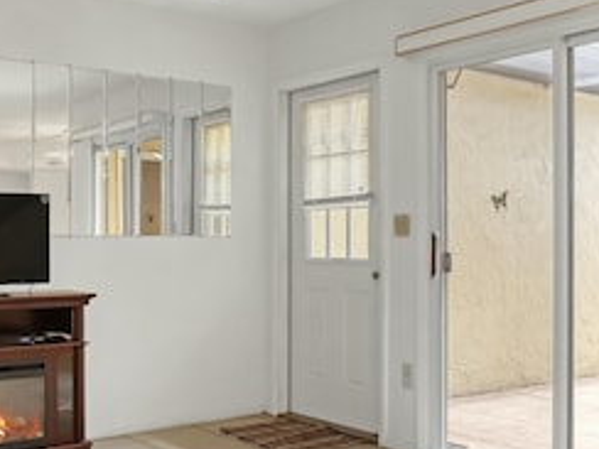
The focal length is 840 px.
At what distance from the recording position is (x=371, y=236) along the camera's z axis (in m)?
5.10

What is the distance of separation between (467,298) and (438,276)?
2.35 feet

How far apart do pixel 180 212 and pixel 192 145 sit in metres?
0.45

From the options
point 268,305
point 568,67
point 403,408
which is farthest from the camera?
point 268,305

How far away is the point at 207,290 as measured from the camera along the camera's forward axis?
5.48 m

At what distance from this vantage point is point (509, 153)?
516 centimetres

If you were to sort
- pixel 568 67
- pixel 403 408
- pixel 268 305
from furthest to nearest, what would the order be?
pixel 268 305 > pixel 403 408 > pixel 568 67

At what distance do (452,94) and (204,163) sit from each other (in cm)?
173

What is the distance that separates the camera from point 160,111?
5.32 m

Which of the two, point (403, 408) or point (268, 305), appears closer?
point (403, 408)

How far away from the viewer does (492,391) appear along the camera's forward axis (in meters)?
5.56

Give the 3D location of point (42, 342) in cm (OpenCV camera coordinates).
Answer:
(-138, 63, 451)

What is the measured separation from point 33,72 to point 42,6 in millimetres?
392

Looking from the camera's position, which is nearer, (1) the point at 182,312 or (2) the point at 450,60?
(2) the point at 450,60

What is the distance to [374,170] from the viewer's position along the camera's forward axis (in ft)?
16.6

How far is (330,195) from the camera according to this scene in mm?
5399

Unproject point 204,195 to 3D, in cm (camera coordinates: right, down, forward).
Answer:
(-62, -19, 553)

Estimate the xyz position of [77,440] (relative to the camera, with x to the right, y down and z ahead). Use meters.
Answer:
(-1.21, 1.18, 4.58)

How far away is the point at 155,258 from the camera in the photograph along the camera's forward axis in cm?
527

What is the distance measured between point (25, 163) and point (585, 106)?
146 inches

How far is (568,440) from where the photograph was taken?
393 cm

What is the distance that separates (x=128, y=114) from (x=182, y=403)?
1.86 meters
